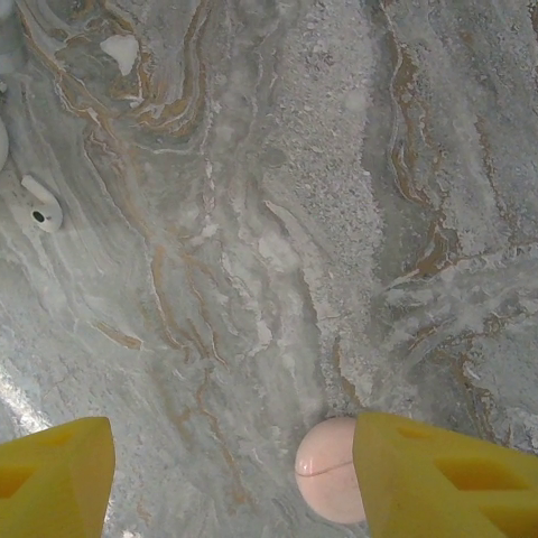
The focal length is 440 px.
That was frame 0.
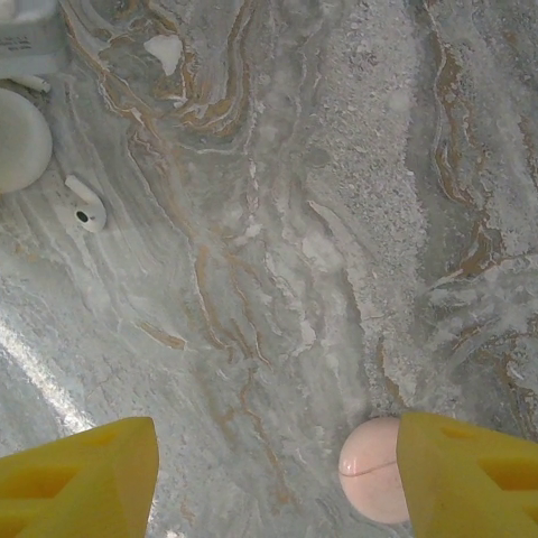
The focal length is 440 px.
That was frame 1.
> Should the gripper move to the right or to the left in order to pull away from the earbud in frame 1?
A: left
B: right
B
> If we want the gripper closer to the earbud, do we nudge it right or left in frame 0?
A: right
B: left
B
